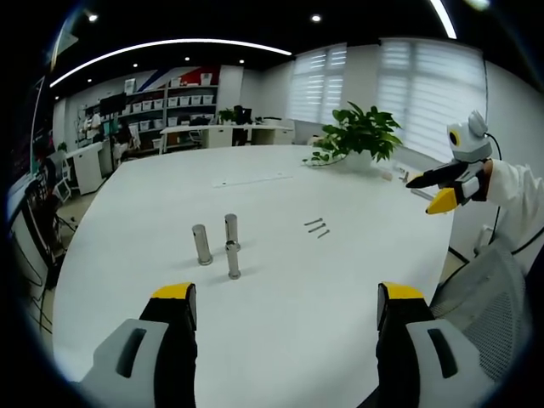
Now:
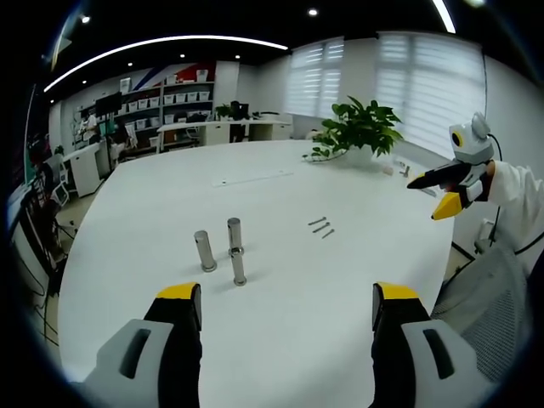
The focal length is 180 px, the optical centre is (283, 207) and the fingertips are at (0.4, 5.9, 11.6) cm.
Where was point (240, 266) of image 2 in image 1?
[235, 259]
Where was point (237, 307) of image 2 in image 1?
[231, 299]
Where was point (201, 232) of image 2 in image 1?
[199, 226]
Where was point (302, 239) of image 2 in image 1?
[298, 238]
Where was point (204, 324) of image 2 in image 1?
[199, 323]
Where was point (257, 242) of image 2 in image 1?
[254, 239]
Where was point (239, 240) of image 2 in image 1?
[235, 235]
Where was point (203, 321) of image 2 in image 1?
[198, 321]
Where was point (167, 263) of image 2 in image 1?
[165, 256]
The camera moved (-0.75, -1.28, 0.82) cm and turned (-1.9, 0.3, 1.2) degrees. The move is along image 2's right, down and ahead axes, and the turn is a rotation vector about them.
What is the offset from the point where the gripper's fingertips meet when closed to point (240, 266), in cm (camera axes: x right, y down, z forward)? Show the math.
Same point in image 1: (235, 259)
Lens distortion: small
Corrected for the turn = (235, 259) rotated by (1.9, -0.3, -1.2) degrees = (235, 254)
Shift in y = 254 - 266 = -12 px
Pixels from centre = 254 - 207 = 47 px
Depth = (focal length · move down - pixels from centre · move ahead) / shift = (180 · (-1.28) - 47 · 0.82) / (-12) = (-230.4 - 38.54) / (-12) = -268.94 / (-12) = 22.4 cm
Right of the camera ≈ -5.6 cm
Down from the camera ≈ 7.7 cm
Offset = (right, down, depth) - fingertips = (-5.6, 7.7, 22.4) - (0.4, 5.9, 11.6) = (-6.0, 1.8, 10.8) cm
Between the fingers? no
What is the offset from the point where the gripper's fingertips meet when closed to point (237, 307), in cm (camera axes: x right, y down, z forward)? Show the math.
Same point in image 1: (231, 299)
Lens distortion: too large to triangulate
Depth ≈ 20.1 cm
Right of the camera ≈ -5.9 cm
Down from the camera ≈ 12.9 cm
Offset = (right, down, depth) - fingertips = (-5.9, 12.9, 20.1) - (0.4, 5.9, 11.6) = (-6.3, 7.0, 8.5) cm
Between the fingers? no
